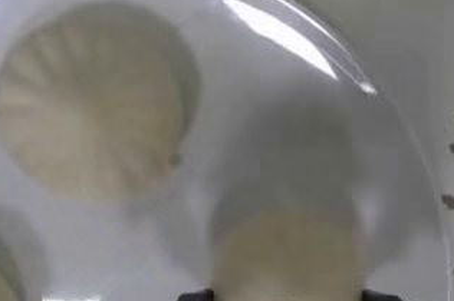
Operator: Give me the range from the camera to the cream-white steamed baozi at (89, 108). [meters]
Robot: It's 0.219m away.
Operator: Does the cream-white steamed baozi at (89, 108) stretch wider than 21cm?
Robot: No.
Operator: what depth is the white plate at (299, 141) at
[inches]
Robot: Estimated at 9.2in.
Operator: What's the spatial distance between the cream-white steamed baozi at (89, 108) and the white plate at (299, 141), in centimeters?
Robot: I get 10.1cm.
